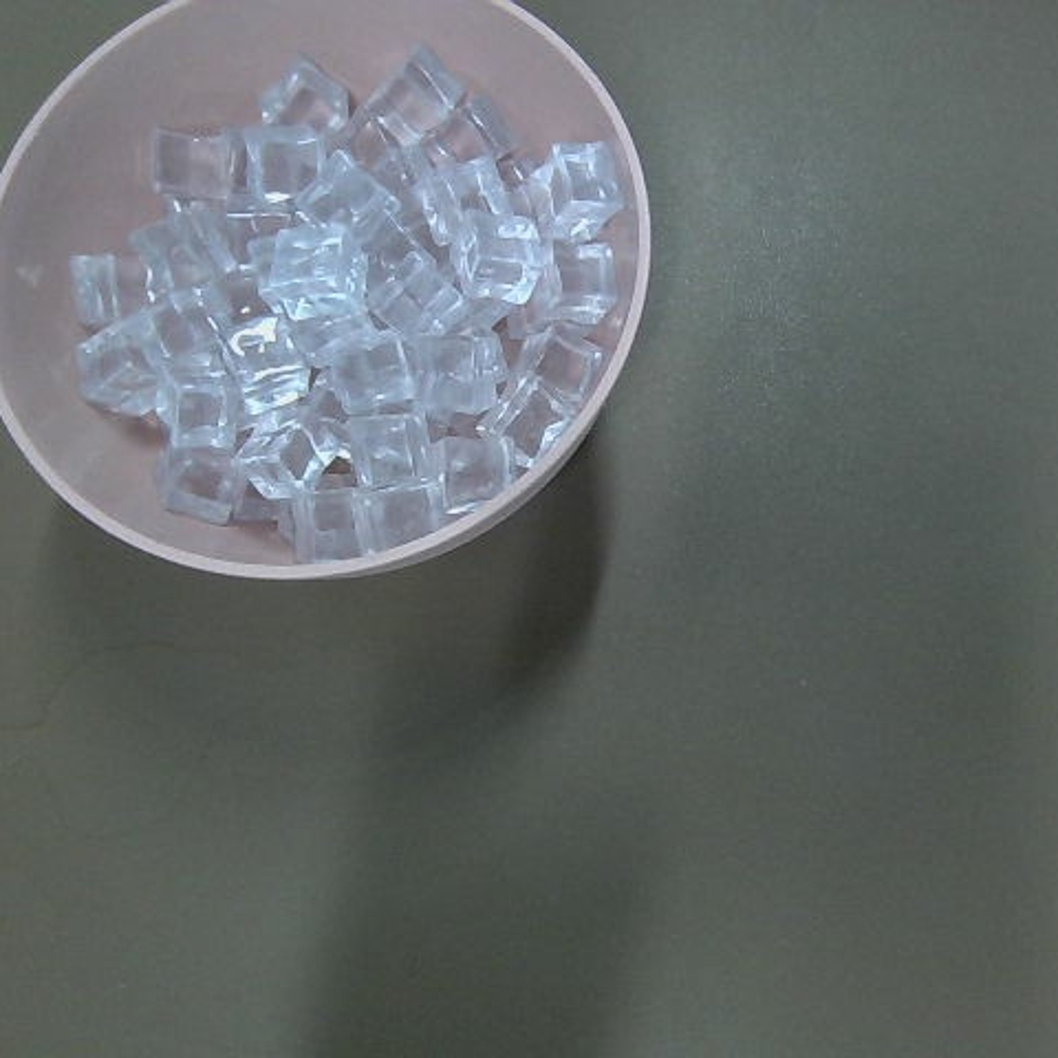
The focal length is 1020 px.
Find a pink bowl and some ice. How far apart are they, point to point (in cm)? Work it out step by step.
Pink bowl: at (192, 65), depth ≈ 33.8 cm
Ice: at (305, 98), depth ≈ 35.3 cm
Gap in the image plane ≈ 3.4 cm
Depth gap = 35.3 − 33.8 = 1.5 cm
Total distance = √(gap in the image plane² + depth gap²) = √(3.4² + 1.5²) = 3.7 cm
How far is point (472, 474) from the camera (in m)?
0.32
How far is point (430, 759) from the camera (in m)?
0.36
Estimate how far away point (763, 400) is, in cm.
38.4
